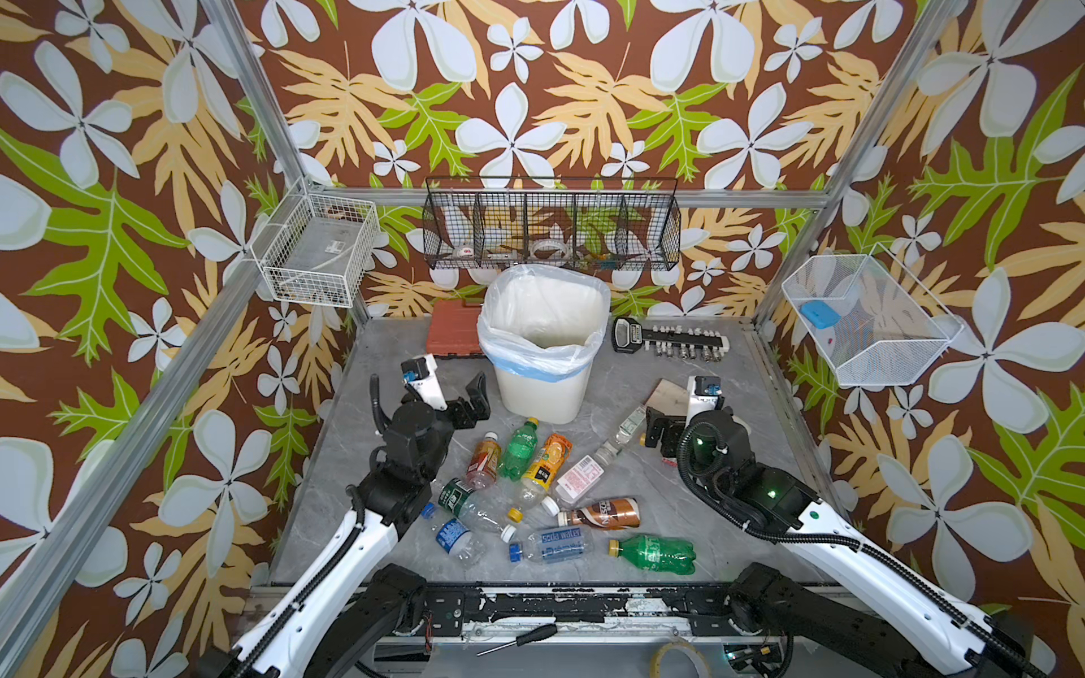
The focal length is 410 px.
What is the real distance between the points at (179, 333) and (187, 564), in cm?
35.5
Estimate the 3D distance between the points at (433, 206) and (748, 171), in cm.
70.2
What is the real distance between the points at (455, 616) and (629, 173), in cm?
96.1
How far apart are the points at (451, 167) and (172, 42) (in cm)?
45.8
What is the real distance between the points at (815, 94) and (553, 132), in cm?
50.7
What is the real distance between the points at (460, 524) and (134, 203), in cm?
70.6
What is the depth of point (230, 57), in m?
0.723
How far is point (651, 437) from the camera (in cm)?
68.9
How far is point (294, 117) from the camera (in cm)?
83.4
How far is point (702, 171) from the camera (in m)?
0.911
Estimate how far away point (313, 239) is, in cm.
88.2
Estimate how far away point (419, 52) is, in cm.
73.9
